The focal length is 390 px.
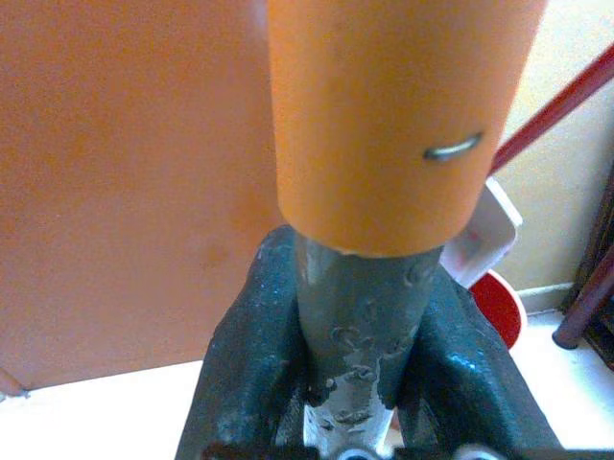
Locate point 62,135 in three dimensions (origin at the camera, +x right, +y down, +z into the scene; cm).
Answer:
(-32.9, -12.2, 50.4)

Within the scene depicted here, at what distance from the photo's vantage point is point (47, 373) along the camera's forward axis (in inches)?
32.33

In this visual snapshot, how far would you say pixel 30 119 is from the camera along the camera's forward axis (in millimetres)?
482

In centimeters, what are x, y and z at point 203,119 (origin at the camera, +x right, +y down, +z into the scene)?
(-15.1, -15.1, 53.3)

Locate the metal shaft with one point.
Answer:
[361, 326]

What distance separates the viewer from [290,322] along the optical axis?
0.207 feet

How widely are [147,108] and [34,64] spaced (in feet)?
0.416

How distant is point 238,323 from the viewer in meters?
0.063

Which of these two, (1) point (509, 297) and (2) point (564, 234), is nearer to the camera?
(1) point (509, 297)

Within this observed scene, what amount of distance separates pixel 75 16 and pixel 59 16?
1.6 cm

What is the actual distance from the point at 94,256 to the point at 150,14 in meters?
0.395

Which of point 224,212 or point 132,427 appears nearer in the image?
point 224,212

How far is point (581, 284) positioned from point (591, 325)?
0.099 m

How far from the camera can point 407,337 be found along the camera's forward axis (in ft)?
0.202

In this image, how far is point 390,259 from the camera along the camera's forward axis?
5.7 cm

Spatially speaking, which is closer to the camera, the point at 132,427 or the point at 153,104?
the point at 153,104

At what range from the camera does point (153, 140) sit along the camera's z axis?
1.758ft

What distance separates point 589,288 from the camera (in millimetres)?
802
